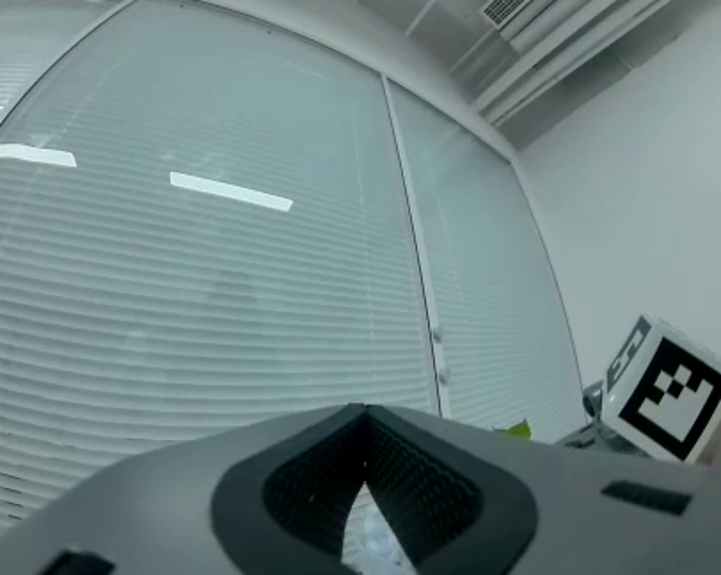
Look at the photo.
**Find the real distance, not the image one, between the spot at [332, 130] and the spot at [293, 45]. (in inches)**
Around 19.4 in.

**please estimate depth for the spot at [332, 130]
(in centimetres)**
About 71.8 cm from the camera.

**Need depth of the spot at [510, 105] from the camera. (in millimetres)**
Depth: 1564 mm.

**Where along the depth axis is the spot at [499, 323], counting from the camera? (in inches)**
The spot at [499, 323] sits about 32.3 in away.

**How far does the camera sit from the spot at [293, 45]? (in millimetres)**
I'd say 789 mm.

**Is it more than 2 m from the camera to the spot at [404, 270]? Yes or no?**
no

